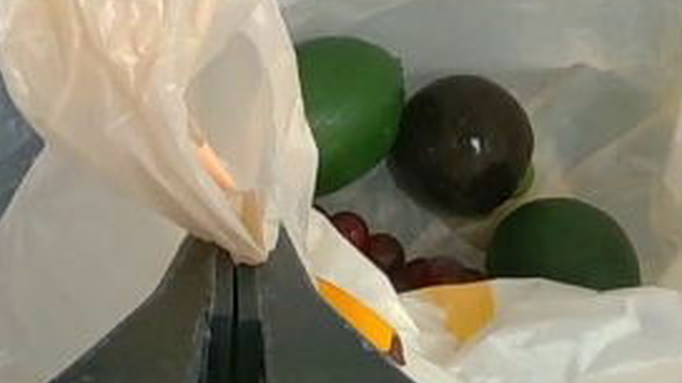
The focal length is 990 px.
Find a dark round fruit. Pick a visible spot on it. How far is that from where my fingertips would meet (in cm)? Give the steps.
Where the fingertips would meet: at (238, 234), depth ≈ 14.9 cm
Dark round fruit: at (465, 143), depth ≈ 42.8 cm
Ahead = object depth - fingertip depth = 42.8 - 14.9 = 27.9 cm
Right of the fingertips ≈ 9.5 cm
Down from the fingertips ≈ -0.4 cm
Distance = √(ahead² + right² + down²) = √(27.9² + 9.5² + (-0.4)²) = 29.5 cm
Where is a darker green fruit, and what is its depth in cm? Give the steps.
Location: (565, 244)
Edges: (492, 233), (636, 250)
Apparent size = √((636 - 492)² + (250 - 233)²) = 145 px
Physical size ≈ 5.9 cm
Distance = focal length · physical size / apparent size = 990 · 5.9 / 145 = 40.3 cm
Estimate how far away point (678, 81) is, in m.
0.395
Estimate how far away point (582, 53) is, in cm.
42.3
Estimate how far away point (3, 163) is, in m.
0.438
